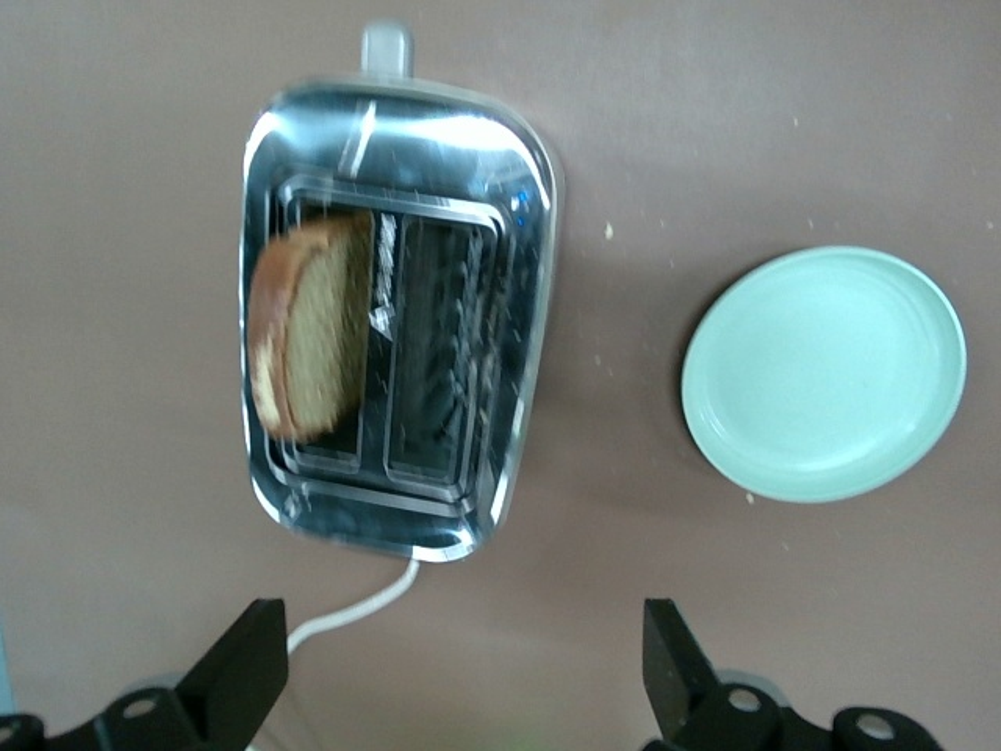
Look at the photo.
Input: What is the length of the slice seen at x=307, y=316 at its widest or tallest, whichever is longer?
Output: approximately 107 millimetres
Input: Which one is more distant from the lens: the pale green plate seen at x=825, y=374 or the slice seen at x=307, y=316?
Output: the pale green plate
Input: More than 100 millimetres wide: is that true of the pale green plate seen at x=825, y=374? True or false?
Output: true
